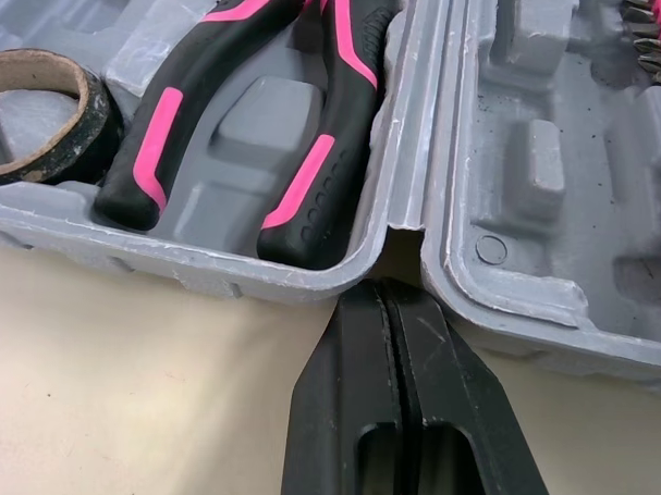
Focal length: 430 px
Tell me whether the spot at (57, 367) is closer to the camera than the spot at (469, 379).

no

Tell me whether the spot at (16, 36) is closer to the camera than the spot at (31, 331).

no

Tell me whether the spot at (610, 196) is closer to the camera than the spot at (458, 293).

no

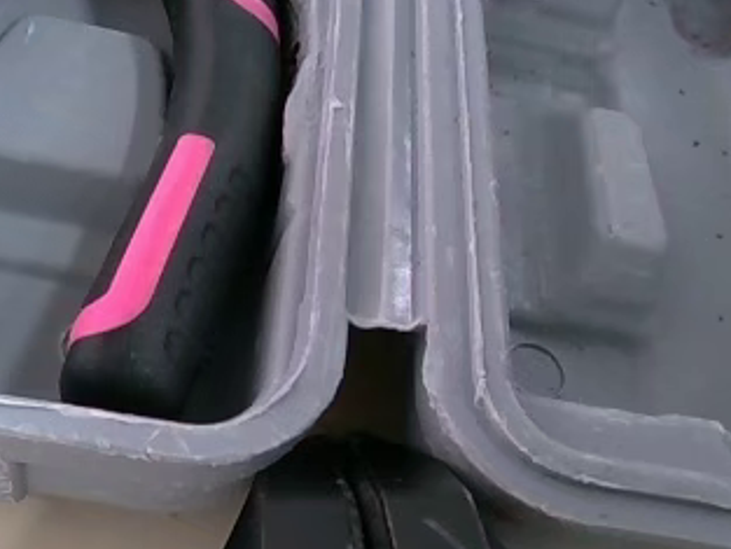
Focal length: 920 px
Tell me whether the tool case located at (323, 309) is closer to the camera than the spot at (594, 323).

yes

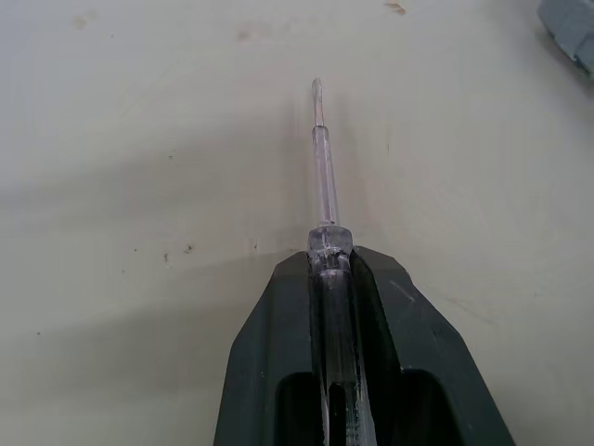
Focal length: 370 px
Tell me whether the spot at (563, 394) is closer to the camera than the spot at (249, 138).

yes

